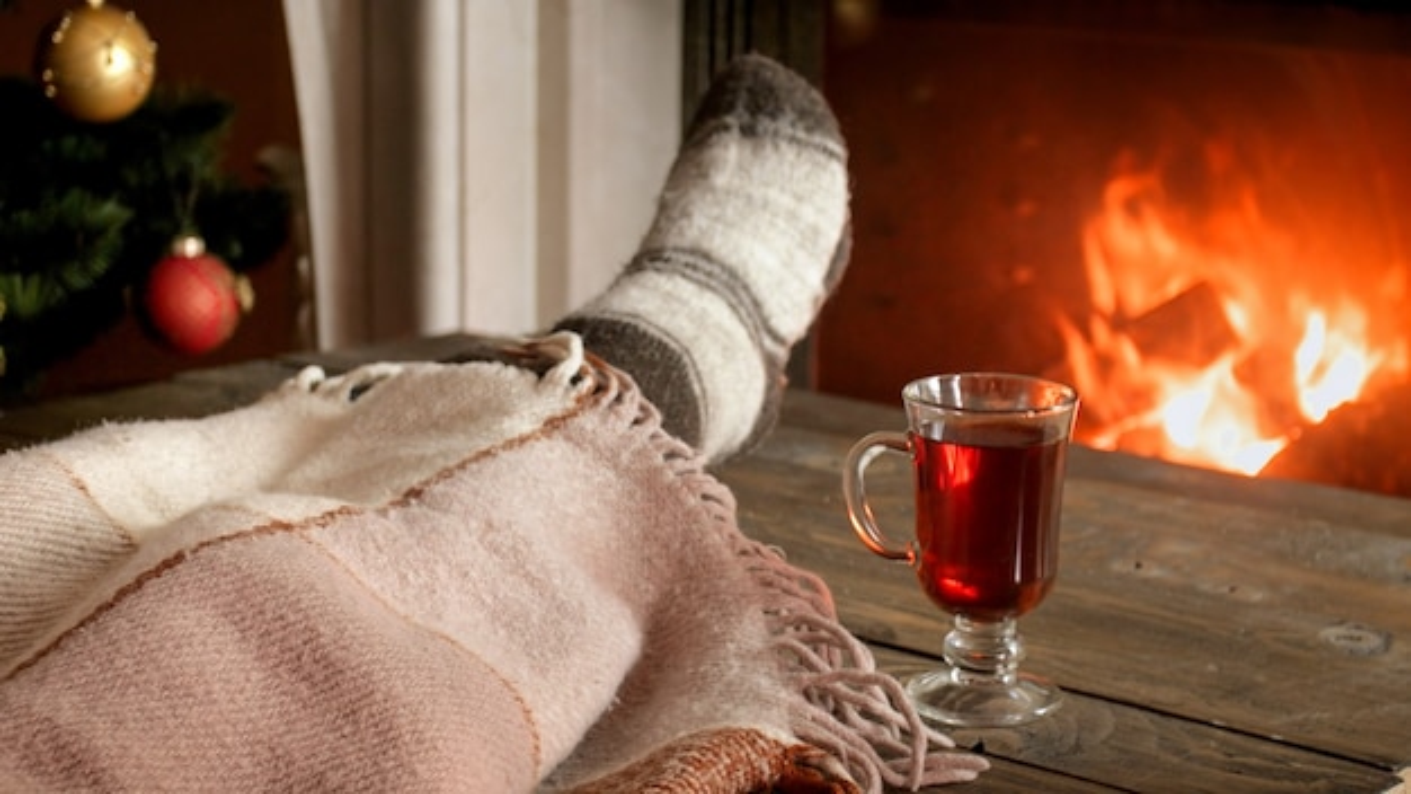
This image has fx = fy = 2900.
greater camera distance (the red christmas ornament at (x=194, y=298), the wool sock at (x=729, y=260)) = the red christmas ornament
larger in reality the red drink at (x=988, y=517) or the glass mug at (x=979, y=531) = the glass mug
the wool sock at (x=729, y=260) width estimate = 0.1 meters
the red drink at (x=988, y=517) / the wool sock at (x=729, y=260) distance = 0.4 meters
